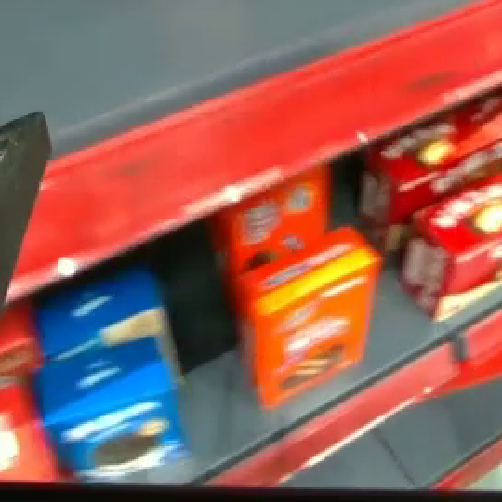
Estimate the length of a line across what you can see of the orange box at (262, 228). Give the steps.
Actual size: about 11.0 cm
Edges: (218, 249), (328, 199)
Size in pixels = sqrt((328 - 218)^2 + (249 - 199)^2) = 121 px
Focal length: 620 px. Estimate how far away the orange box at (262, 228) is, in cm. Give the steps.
Depth = focal length * actual size / size in pixels = 620 * 11.0 / 121 = 56.4 cm
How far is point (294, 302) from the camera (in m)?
0.45
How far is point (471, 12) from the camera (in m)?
0.27
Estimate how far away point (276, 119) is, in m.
0.25
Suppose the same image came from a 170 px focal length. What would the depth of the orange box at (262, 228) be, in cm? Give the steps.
Depth = focal length * actual size / size in pixels = 170 * 11.0 / 121 = 15.5 cm
